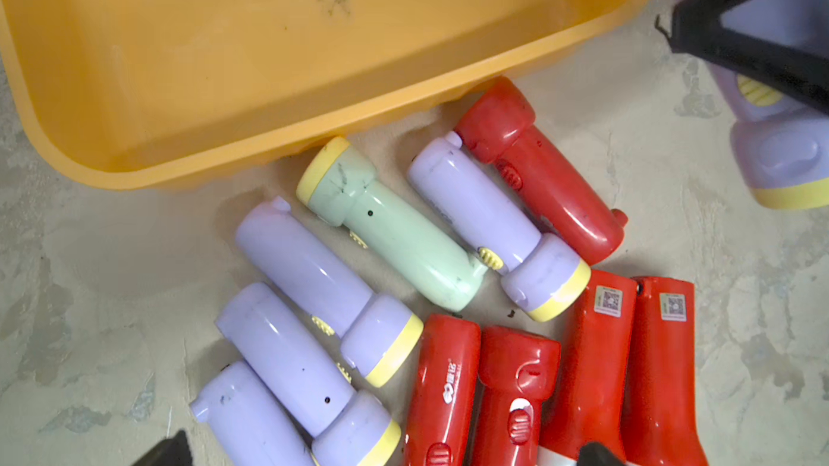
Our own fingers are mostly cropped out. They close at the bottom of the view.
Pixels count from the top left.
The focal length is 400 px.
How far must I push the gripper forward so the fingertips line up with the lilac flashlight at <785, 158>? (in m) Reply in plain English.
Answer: The lilac flashlight at <785, 158> lies ahead of the gripper tips, along the gripper axis, by 0.078 m.
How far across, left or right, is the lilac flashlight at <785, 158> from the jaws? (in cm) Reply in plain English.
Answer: With respect to the gripper tips, the lateral displacement of the lilac flashlight at <785, 158> is 14.4 cm to the right.
